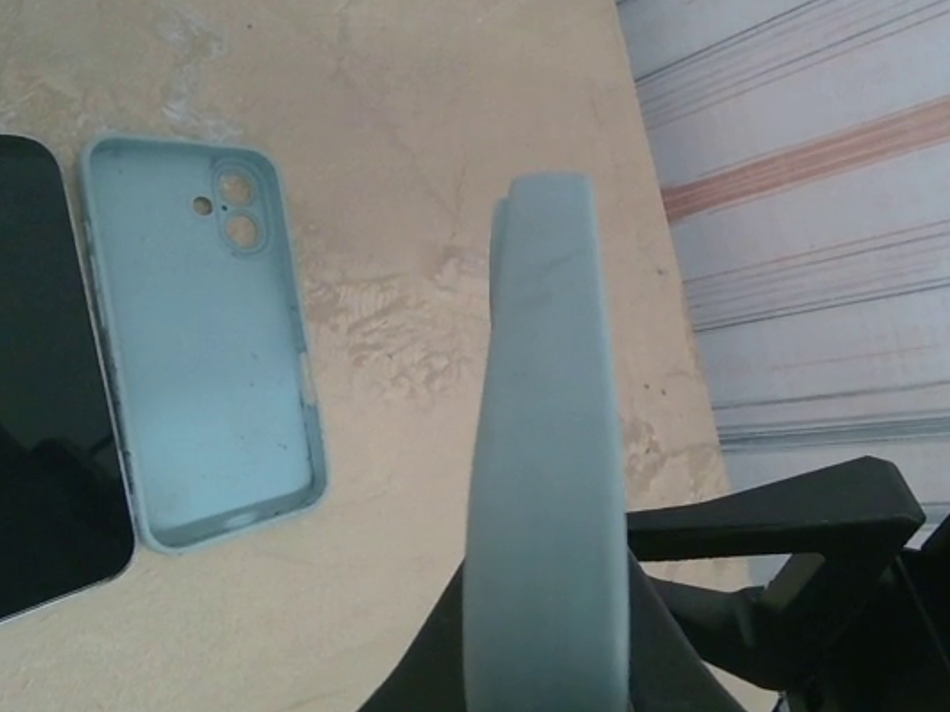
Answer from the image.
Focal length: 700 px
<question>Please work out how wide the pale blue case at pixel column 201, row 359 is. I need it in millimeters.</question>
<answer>78 mm.</answer>
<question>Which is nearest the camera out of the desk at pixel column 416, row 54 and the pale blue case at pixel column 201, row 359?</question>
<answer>The pale blue case.</answer>
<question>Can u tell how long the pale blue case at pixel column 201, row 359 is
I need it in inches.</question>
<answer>5.9 in.</answer>
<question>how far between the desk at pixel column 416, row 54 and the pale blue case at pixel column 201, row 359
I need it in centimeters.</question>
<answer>20.9 cm.</answer>
